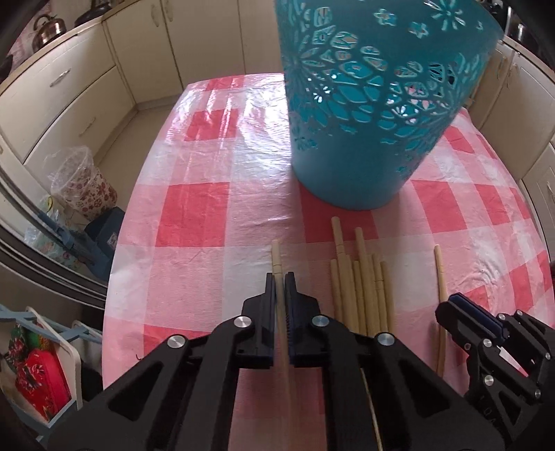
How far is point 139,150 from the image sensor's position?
0.86 metres

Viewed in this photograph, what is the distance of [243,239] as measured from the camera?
0.475 ft

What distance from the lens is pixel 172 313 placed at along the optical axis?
0.387ft

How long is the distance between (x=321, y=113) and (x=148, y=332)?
167 mm

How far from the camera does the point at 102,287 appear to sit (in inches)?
16.64

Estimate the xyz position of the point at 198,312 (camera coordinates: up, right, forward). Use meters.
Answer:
(-0.054, -0.049, 0.120)

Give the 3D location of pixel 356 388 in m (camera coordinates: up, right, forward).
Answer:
(-0.046, 0.023, 0.044)

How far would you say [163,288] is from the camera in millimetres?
126

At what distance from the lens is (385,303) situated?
121 millimetres

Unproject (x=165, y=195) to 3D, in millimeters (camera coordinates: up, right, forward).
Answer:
(25, -92, 161)

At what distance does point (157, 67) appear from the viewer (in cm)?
78.4

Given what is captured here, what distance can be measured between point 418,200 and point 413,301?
91mm

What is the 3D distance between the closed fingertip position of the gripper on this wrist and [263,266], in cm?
1.3

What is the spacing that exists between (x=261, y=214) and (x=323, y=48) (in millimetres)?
115

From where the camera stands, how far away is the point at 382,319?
0.12 m

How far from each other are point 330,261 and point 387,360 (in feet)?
0.28

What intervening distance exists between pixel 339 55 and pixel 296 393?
0.554 ft

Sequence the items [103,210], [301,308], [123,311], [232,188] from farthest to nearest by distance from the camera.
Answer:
[103,210] > [232,188] > [123,311] > [301,308]

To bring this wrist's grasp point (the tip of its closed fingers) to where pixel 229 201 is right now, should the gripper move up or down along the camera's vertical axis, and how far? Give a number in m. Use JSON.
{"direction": "up", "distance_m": 0.053}

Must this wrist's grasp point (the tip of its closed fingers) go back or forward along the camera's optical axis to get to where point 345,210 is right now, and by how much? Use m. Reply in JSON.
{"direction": "forward", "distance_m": 0.025}

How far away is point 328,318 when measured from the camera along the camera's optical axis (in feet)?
0.27

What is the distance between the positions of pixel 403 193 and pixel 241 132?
0.17 m

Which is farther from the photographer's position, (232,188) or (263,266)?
(232,188)

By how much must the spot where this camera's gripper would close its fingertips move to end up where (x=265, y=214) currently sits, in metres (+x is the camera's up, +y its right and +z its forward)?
(0.042, -0.007, 0.023)

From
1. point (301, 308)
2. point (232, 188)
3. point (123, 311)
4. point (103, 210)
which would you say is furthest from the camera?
point (103, 210)

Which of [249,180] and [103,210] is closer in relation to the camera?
[249,180]

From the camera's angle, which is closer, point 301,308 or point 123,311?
point 301,308
